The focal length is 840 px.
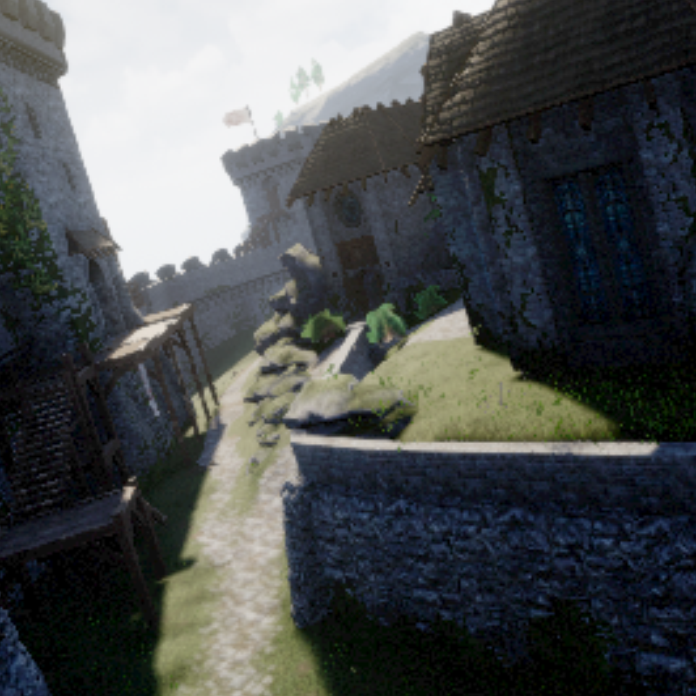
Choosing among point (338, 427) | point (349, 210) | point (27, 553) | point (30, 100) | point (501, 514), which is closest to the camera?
point (501, 514)

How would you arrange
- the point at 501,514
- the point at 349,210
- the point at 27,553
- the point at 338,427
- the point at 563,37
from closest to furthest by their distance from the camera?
the point at 501,514 → the point at 563,37 → the point at 338,427 → the point at 27,553 → the point at 349,210

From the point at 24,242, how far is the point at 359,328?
1476 centimetres

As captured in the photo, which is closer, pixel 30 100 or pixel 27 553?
pixel 27 553

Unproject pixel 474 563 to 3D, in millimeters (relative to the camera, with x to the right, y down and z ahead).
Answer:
(2419, 4031, 16095)

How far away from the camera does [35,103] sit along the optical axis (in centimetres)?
3873

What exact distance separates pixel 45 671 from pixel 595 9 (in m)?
20.9

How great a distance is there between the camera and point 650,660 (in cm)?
1382

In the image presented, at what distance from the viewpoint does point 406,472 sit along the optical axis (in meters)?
17.5

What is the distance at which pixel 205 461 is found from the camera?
37539mm

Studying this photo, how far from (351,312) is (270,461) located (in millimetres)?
13571

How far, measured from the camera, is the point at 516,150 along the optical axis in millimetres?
18547

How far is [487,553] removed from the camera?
15900 millimetres

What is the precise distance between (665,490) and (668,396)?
2.41 m

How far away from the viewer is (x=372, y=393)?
67.6 ft

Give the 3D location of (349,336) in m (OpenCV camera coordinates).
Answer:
(0.08, -0.57, 33.08)

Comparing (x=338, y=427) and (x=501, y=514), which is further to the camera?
(x=338, y=427)

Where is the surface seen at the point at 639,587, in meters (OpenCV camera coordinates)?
(4.74, 3.83, 13.78)

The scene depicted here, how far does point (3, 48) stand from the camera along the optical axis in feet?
118

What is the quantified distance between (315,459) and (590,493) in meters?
7.13

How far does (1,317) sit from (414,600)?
2291 centimetres

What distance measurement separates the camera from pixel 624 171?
17.2m

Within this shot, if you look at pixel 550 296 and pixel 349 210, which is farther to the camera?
pixel 349 210
